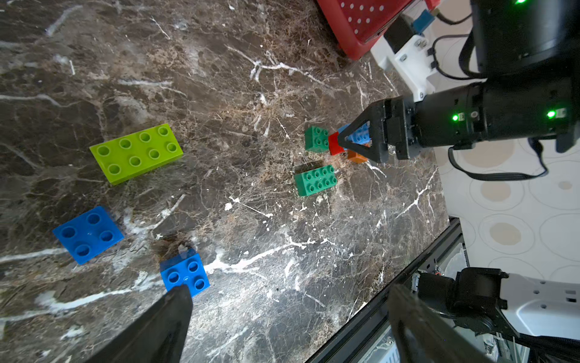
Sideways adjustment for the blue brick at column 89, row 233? left 15.7 cm
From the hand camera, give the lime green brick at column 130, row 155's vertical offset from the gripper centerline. up 2.6 cm
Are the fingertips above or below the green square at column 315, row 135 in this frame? below
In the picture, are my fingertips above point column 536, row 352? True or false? true
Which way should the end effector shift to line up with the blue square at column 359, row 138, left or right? right
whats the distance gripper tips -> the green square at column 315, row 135 about 24.8 cm
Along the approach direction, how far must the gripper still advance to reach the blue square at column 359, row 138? about 22.9 cm
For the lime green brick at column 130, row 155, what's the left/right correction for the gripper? left 14.0 cm
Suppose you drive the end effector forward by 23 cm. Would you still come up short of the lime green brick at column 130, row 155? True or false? false
